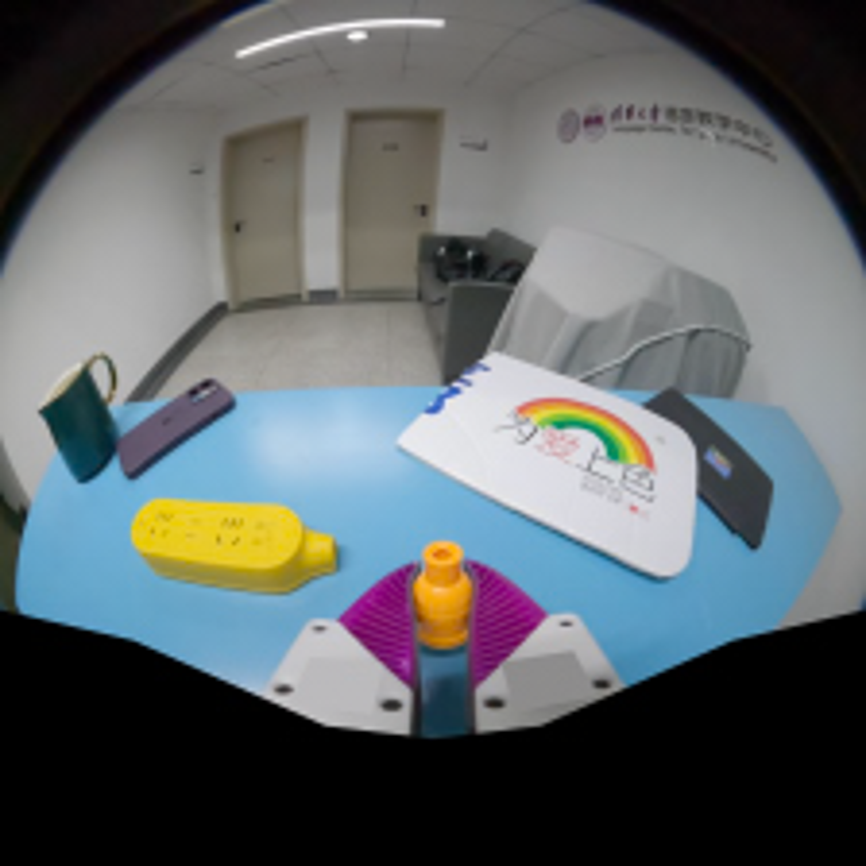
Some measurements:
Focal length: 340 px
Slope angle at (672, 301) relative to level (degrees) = 64
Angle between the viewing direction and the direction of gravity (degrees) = 50
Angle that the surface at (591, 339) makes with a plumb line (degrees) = 0
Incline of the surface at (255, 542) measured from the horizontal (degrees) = 1
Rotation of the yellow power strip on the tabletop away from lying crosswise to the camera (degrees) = 6
